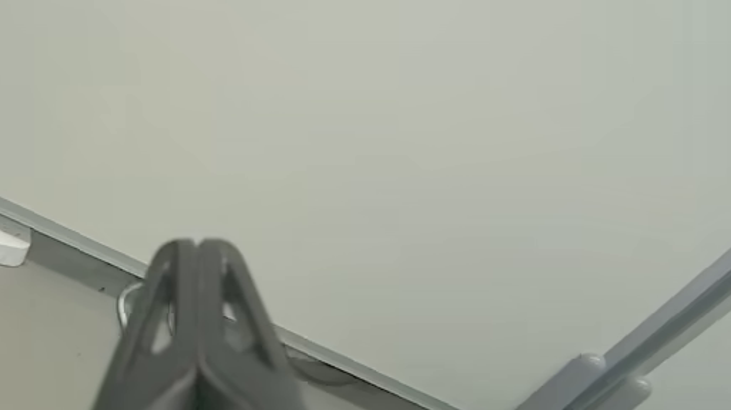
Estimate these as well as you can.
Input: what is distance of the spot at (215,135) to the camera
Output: The spot at (215,135) sits about 69.6 cm away.
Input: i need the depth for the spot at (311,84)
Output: About 68.1 cm.
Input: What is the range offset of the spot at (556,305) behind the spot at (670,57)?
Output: 14.7 cm more distance.
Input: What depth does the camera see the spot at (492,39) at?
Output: It's about 68.2 cm away.
